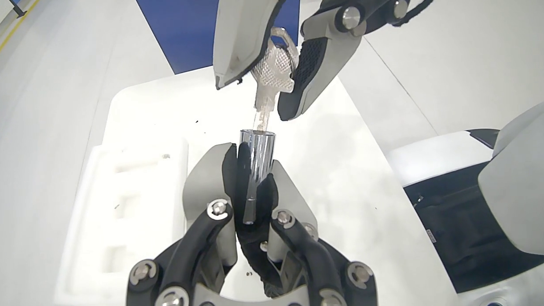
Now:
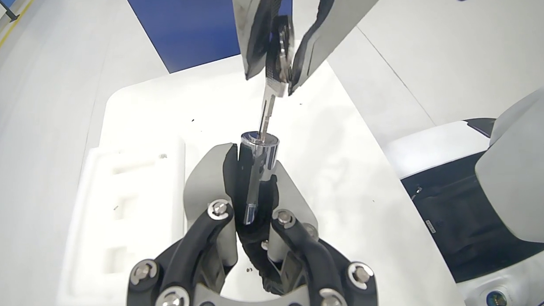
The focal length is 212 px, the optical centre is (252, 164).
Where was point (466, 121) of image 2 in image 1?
[469, 131]
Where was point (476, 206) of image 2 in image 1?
[477, 216]
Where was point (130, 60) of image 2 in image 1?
[135, 60]
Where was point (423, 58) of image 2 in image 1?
[427, 67]
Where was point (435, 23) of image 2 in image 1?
[440, 33]
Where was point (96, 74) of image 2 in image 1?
[101, 73]
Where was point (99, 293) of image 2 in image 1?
[97, 291]
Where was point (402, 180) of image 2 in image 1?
[404, 188]
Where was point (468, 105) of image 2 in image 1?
[471, 115]
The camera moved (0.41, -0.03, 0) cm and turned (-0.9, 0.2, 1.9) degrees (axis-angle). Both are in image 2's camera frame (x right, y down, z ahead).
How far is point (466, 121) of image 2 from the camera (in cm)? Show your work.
In image 1: (469, 131)
Lens distortion: too large to triangulate
Depth by eye ~ 69.0 cm
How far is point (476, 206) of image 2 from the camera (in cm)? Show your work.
In image 1: (477, 216)
Lens distortion: too large to triangulate
Depth by eye ~ 58.8 cm
